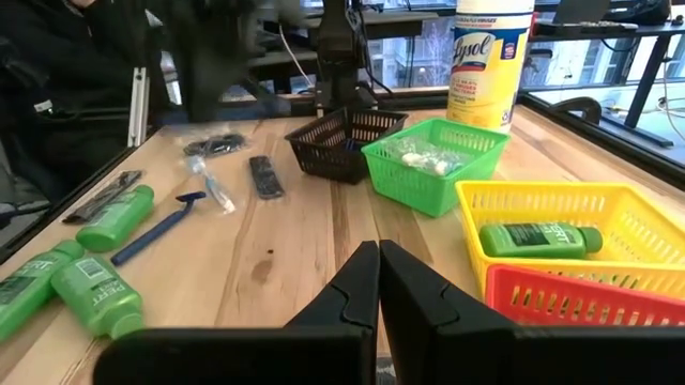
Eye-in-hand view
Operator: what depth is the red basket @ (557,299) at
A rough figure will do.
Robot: about 21 centimeters
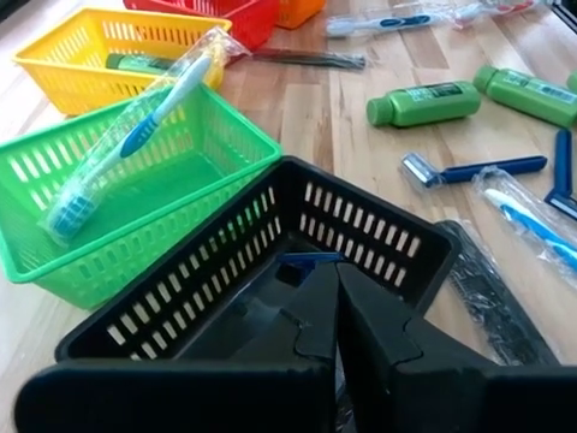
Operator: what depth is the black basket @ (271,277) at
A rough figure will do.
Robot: about 24 centimeters
